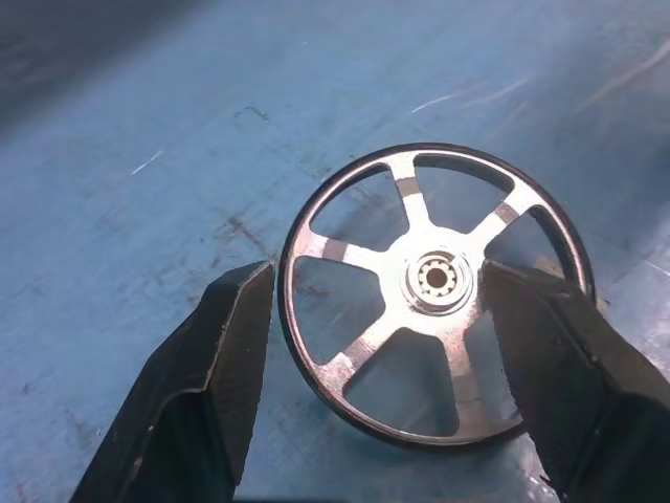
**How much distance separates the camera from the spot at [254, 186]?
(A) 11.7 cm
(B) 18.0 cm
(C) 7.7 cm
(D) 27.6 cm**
(B) 18.0 cm

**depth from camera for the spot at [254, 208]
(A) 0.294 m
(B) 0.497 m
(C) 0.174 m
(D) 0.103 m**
(C) 0.174 m

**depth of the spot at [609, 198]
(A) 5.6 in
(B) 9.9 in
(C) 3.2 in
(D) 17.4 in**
(A) 5.6 in

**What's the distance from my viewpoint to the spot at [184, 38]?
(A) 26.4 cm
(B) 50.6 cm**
(A) 26.4 cm

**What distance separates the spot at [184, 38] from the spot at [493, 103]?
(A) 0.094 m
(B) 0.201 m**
(B) 0.201 m

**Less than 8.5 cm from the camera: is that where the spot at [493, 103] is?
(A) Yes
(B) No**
(B) No

